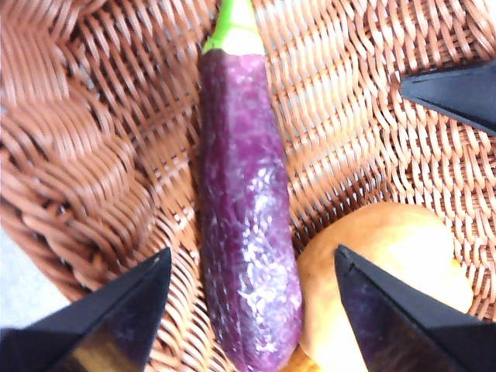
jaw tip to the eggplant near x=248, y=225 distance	3.5 cm
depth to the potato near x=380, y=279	9.2 cm
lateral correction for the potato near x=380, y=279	right
